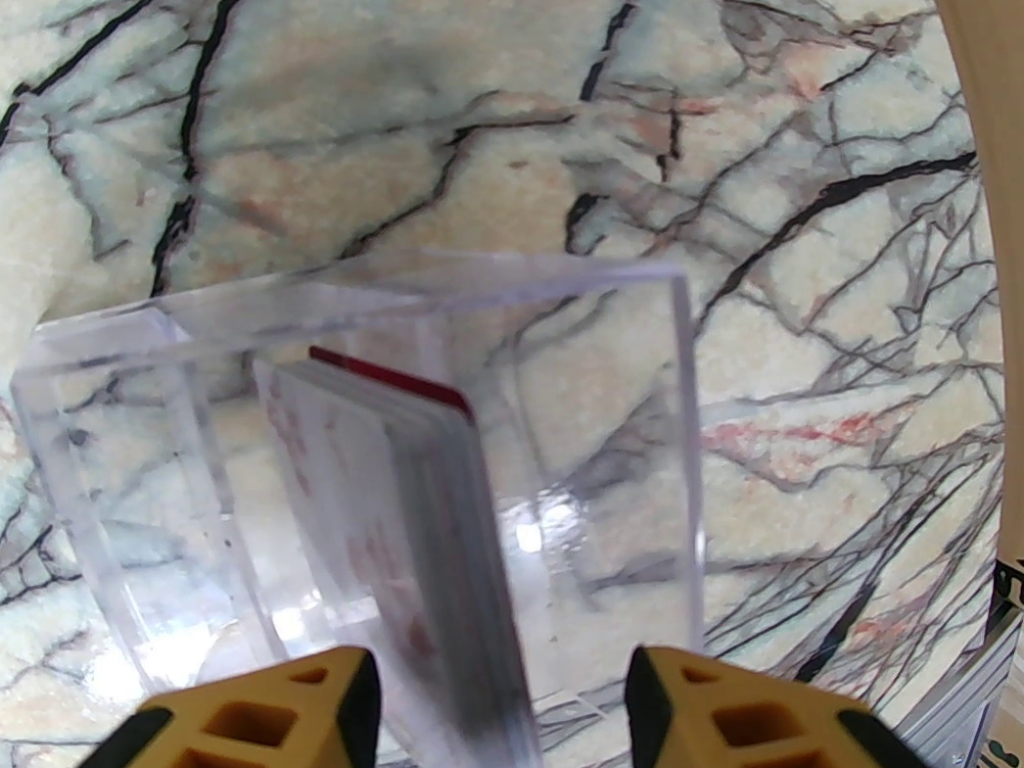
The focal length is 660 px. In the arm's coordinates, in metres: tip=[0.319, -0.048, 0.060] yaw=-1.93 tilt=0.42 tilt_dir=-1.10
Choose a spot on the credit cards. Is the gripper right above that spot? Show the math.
Credit cards: pixel (415, 500)
Going straight down, the gripper lands at: (527, 627)
Gap right in the image ~ -0.016 m
Gap up in the image ~ 0.028 m
Image right, in the arm's axes = (cos(yaw), sin(yaw)) = (cos(-1.93), sin(-1.93)) = (-0.352, -0.936)
Image up, in the arm's axes = (-sin(yaw), cos(yaw)) = (0.936, -0.352)
Move = gap right * image right + gap up * image up = -0.016 * (-0.352, -0.936) + 0.028 * (0.936, -0.352) = (0.032, 0.005) m
Goal = tip + move = (0.319, -0.048) + (0.032, 0.005) = (0.351, -0.043) m
Length of the move = sqrt(0.032**2 + 0.005**2) = 0.032 m
Lined up (within 0.02 m)? 0.032 >= 0.02, so no
